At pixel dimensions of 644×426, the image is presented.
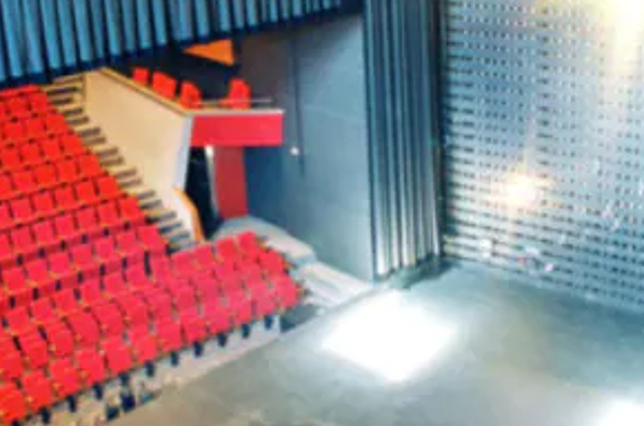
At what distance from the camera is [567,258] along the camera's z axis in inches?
492

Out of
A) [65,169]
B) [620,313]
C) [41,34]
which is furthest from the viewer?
[65,169]

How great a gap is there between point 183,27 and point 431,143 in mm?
3856

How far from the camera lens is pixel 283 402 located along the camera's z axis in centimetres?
1057

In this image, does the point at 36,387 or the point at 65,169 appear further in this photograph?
the point at 65,169

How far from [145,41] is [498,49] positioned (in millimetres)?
4425

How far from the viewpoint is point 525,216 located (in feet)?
41.8

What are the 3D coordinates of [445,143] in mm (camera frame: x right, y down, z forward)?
(1629, -930, 13297)

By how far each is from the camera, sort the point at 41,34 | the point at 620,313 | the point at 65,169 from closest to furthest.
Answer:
the point at 41,34 → the point at 620,313 → the point at 65,169

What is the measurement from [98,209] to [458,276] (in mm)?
5007

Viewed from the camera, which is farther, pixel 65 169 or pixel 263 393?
pixel 65 169

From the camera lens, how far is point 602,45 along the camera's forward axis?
37.5 ft

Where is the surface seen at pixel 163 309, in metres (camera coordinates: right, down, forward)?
(-1.88, 1.14, 11.90)

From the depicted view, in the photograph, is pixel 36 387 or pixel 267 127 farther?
pixel 267 127

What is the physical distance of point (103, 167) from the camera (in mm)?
15216

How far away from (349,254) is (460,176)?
1828 mm

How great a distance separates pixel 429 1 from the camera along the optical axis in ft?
41.3

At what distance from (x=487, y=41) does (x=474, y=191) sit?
79.0 inches

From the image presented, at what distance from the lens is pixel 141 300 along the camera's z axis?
1198 cm

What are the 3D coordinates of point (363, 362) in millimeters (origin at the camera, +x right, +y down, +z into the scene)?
(457, 1666, 11270)

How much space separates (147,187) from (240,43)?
2.67 m

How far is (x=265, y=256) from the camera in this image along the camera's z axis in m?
13.2

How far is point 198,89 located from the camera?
15694 mm
